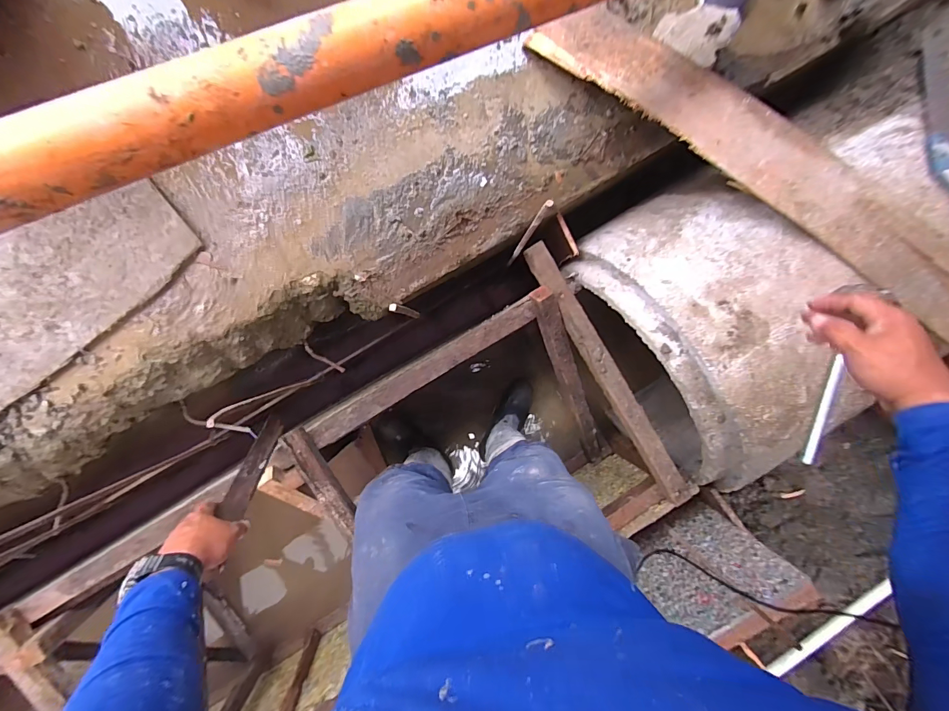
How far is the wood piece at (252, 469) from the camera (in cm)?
75.1
